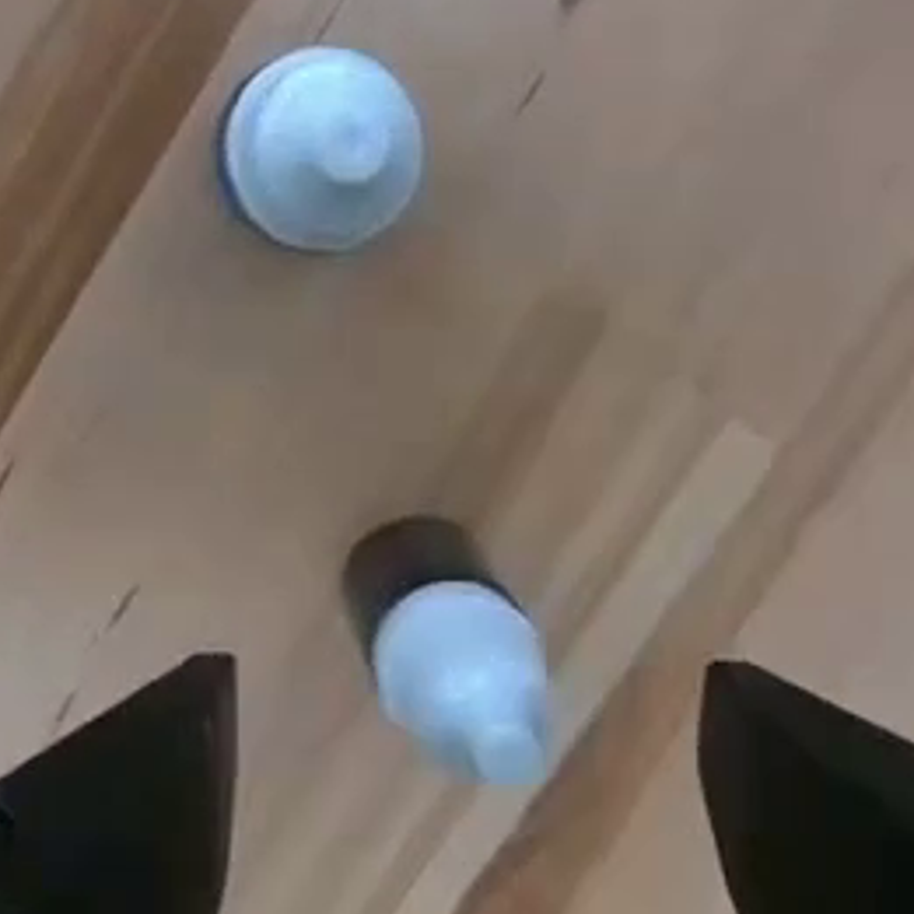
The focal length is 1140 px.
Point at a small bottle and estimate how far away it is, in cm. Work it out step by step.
Pixel: (453, 639)
Edge pixels: (377, 681), (533, 627)
Span in the image = √((533 - 377)² + (681 - 627)²) = 165 px
Actual span ≈ 1.7 cm
Distance from the camera = focal length · actual span / span in the image = 1140 · 1.7 / 165 = 11.7 cm
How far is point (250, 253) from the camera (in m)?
0.13
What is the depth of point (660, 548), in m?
0.15
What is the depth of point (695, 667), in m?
0.16
